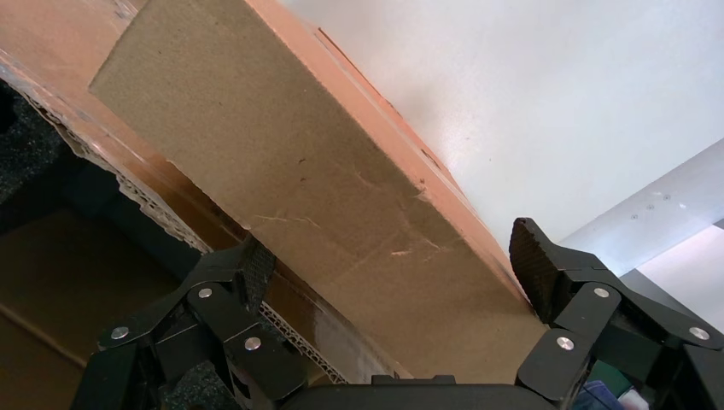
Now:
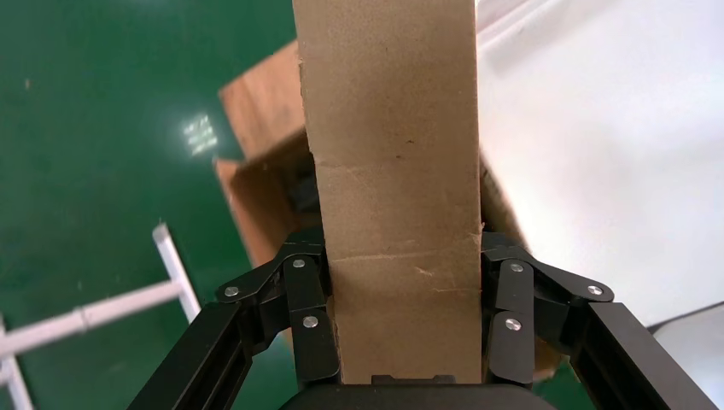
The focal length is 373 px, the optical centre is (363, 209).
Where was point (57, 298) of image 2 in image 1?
out of view
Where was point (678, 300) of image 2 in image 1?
[565, 221]
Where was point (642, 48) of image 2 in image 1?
out of view
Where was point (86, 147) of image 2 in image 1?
out of view
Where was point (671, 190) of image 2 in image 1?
[546, 74]
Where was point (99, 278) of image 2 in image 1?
out of view
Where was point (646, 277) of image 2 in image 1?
[526, 203]
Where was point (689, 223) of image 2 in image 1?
[572, 119]
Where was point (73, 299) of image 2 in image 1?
out of view
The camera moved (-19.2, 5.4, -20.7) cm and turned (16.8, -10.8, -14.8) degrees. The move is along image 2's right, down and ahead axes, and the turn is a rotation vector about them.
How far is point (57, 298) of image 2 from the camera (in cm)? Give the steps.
Match in image 1: out of view, so can't triangulate
Estimated depth ~ 169.1 cm
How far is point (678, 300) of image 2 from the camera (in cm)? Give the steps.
Match in image 1: (565, 221)
Lens distortion: small
Corrected for the turn = (565, 221) rotated by (-16.8, 10.8, 14.8) degrees = (662, 419)
Shift in y = 419 - 300 = 119 px
Pixels from centre = 419 - 209 = 210 px
Depth = (focal length * move down - pixels from centre * move ahead) / shift = (373 * 5.4 - 210 * (-20.7)) / 119 = (2014.2 - (-4347)) / 119 = 6361.2 / 119 = 53.5 cm
